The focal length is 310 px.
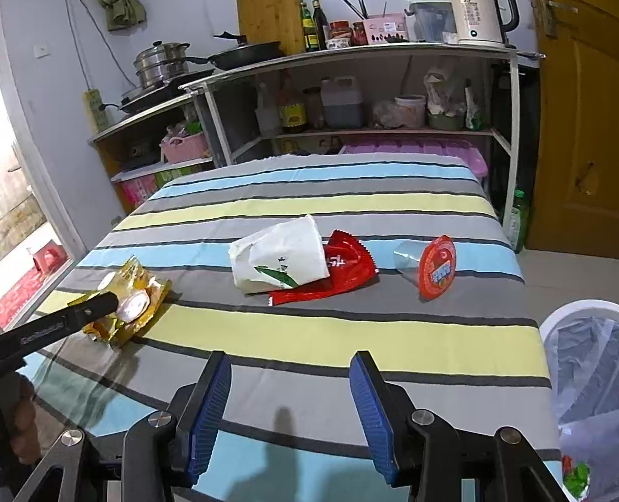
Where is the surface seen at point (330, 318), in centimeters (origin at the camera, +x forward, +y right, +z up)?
(22.8, 1.6, -5.1)

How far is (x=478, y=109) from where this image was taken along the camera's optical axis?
968 millimetres

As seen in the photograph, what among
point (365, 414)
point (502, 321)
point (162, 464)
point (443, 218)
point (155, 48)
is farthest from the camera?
point (155, 48)

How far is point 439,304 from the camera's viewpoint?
8.60 inches

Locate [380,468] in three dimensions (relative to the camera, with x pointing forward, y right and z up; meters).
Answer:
(0.068, 0.021, -0.059)

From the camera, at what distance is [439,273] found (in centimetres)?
21.9

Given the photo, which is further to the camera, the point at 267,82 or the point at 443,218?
the point at 267,82

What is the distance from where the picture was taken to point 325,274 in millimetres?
239

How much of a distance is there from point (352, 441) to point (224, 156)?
3.658ft

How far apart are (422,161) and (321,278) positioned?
320 millimetres

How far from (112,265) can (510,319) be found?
462mm

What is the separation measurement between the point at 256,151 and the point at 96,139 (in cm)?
78.9

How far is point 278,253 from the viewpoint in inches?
9.99

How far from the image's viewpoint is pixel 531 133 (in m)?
0.805

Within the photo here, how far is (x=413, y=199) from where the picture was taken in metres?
0.357

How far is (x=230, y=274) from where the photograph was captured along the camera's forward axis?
29.7 centimetres

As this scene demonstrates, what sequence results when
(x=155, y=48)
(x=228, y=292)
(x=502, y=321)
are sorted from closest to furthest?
(x=502, y=321) → (x=228, y=292) → (x=155, y=48)

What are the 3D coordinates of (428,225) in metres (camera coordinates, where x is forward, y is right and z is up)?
(0.308, 0.125, 0.029)

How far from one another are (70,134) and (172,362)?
1.431 metres

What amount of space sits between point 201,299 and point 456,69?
1122 millimetres

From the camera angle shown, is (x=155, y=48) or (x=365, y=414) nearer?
(x=365, y=414)

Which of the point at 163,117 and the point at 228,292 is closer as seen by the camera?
the point at 228,292

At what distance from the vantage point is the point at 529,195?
0.907 meters
